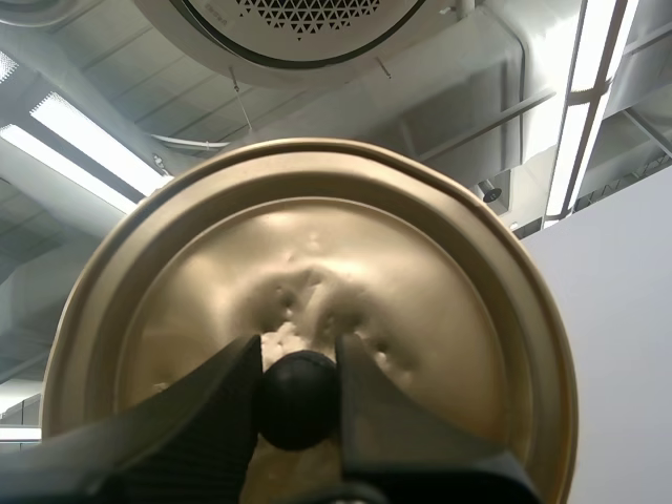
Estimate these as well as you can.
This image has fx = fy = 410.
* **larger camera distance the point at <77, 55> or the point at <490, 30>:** The point at <490, 30>.
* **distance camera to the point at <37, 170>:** 1.3 meters.
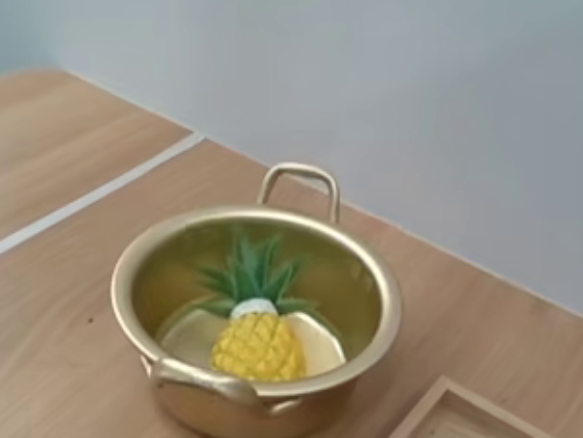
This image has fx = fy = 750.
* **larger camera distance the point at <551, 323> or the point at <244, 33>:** The point at <244, 33>.
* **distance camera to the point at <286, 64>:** 0.6 meters.
